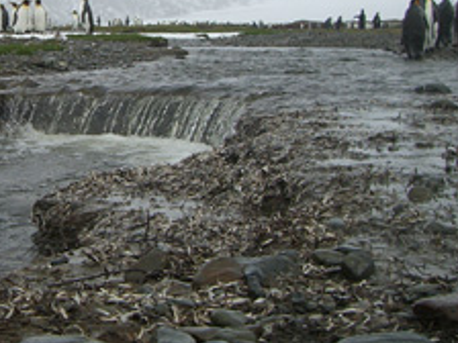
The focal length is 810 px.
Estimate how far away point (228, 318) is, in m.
1.637
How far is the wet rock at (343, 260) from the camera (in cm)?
181.7
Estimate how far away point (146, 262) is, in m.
1.879
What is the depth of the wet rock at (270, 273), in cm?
184.4
